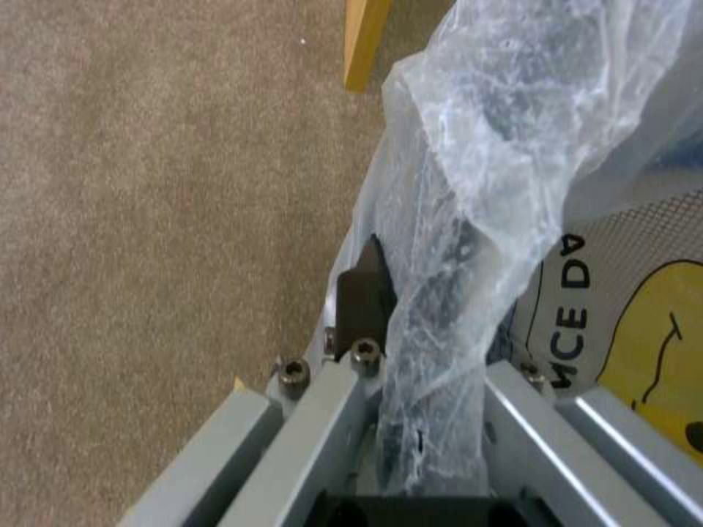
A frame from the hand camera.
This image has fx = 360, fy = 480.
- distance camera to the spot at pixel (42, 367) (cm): 32.3
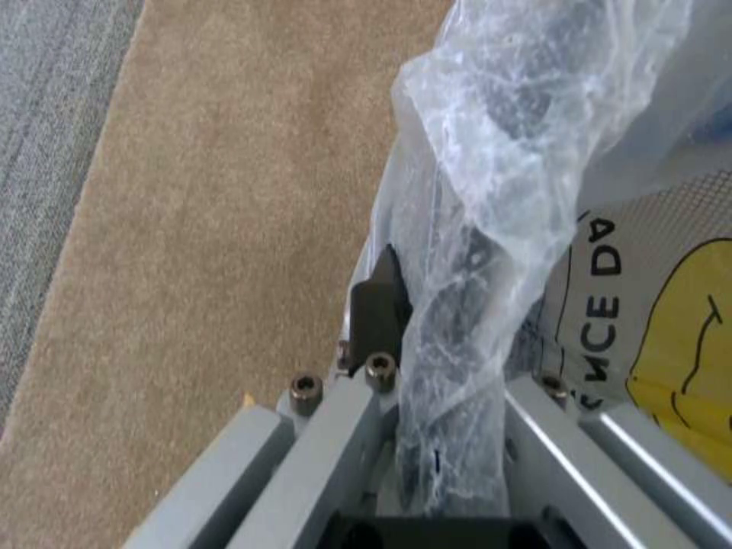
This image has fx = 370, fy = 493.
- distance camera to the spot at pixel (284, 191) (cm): 46.5
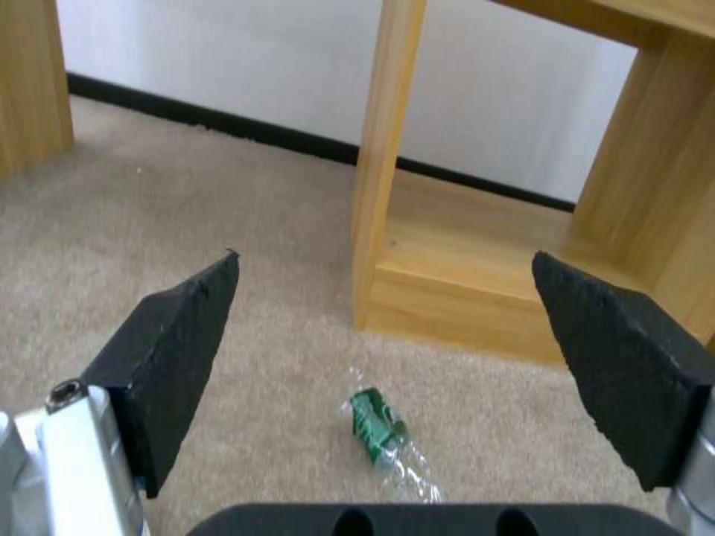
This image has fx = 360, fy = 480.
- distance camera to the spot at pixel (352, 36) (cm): 100.5
